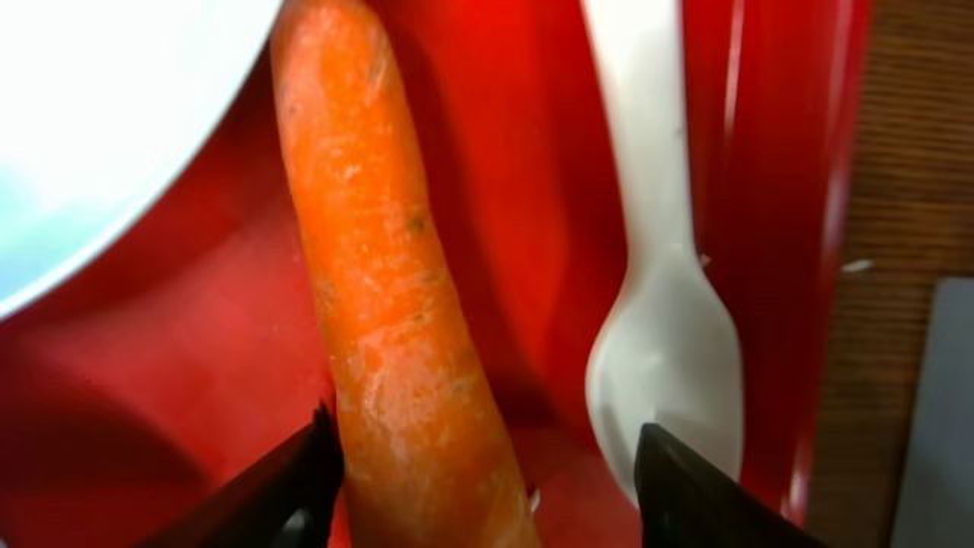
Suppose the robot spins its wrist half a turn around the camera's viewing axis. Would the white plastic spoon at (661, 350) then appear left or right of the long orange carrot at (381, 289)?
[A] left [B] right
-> [A] left
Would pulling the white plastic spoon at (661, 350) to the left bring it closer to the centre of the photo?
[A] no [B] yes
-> [B] yes
